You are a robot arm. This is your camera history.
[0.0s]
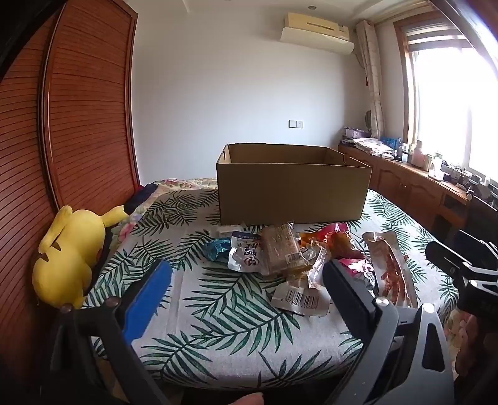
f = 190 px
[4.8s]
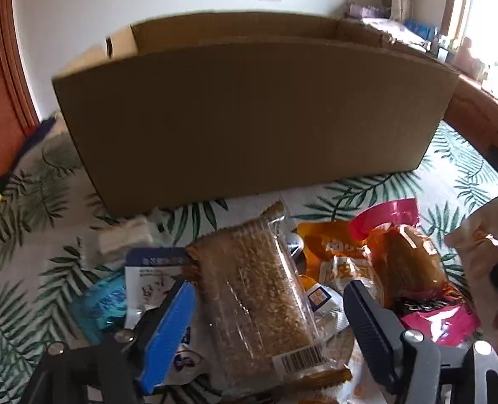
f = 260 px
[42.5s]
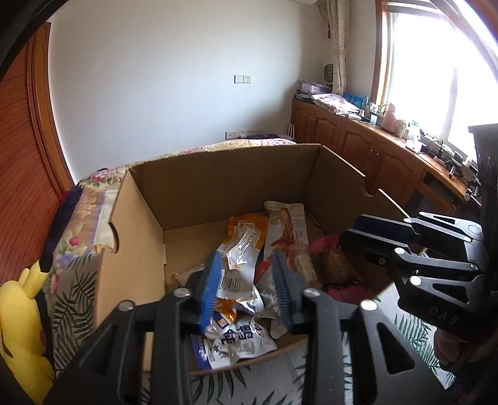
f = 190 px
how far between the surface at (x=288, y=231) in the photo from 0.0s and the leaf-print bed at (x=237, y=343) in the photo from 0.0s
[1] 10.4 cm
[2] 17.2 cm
2

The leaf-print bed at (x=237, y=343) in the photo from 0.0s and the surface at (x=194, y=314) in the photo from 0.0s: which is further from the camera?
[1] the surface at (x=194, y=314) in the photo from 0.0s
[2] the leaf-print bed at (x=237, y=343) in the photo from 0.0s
1

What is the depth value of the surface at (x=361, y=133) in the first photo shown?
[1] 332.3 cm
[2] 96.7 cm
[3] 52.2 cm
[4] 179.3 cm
4

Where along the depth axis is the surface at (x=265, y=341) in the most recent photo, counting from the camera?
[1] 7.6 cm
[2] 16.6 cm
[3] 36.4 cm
2

